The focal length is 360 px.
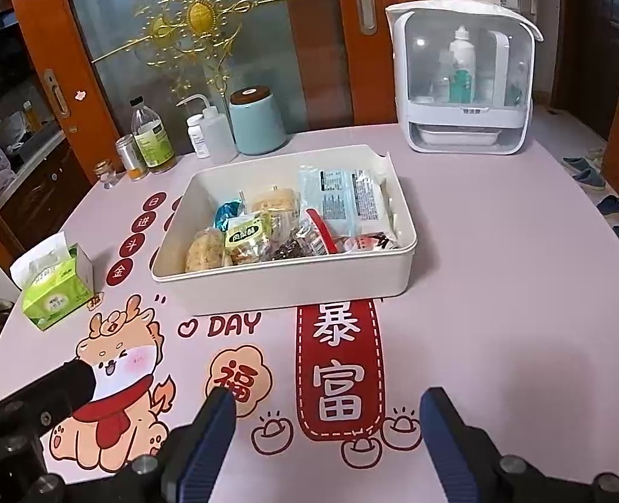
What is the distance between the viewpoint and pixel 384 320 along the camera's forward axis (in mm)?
407

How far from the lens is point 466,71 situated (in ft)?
1.818

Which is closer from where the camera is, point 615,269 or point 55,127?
point 615,269

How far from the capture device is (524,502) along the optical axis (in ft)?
0.182

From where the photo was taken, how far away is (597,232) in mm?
450

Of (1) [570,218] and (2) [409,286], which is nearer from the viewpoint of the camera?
(2) [409,286]

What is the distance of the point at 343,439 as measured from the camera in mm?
313

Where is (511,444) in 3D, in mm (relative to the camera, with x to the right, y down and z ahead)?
(198, 182, 272)

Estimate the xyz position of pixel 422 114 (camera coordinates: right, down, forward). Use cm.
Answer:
(19.8, -25.2, 59.4)

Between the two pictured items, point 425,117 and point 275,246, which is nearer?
point 275,246

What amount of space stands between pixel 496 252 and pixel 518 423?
0.807 feet

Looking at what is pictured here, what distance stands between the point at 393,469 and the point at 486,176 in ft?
1.697

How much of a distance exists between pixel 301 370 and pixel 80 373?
11.30 inches

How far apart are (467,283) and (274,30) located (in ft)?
2.158

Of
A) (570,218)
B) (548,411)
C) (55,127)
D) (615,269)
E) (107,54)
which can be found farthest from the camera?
(55,127)

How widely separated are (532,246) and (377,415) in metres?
0.337

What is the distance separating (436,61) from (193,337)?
0.597m

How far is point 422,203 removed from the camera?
55.3 cm

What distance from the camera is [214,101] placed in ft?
2.620

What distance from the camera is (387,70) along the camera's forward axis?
71.6cm

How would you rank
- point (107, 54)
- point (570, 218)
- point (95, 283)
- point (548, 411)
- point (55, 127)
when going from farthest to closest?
point (55, 127) → point (107, 54) → point (95, 283) → point (570, 218) → point (548, 411)

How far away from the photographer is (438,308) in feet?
1.328

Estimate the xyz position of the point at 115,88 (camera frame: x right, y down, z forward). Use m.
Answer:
(-0.490, -0.429, 0.749)
